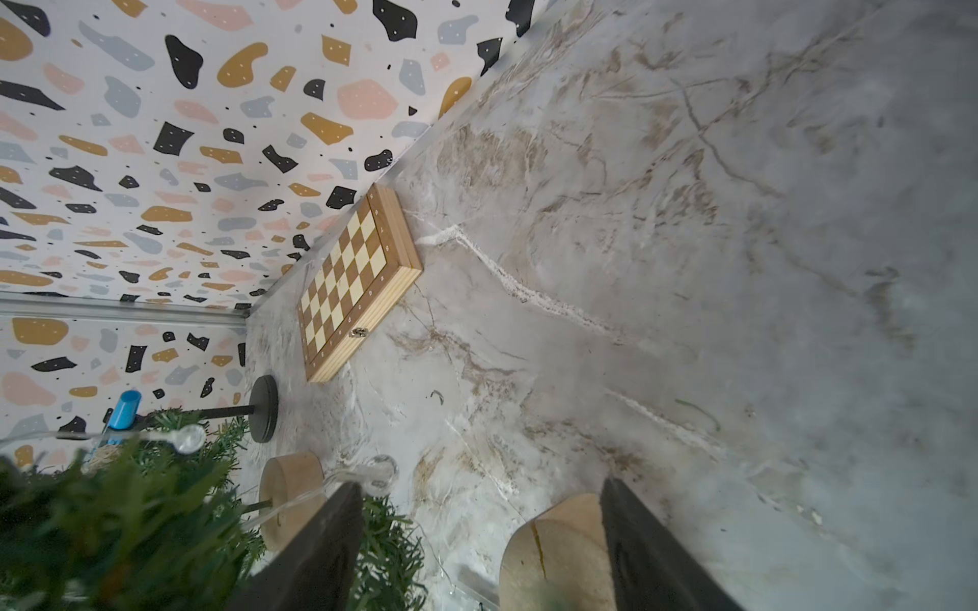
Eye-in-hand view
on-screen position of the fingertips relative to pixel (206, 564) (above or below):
above
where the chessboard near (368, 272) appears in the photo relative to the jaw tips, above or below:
above
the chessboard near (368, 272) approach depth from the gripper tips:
29.9 cm
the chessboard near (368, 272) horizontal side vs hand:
left
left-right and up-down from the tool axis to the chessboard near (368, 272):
13.2 cm left / 5.6 cm down
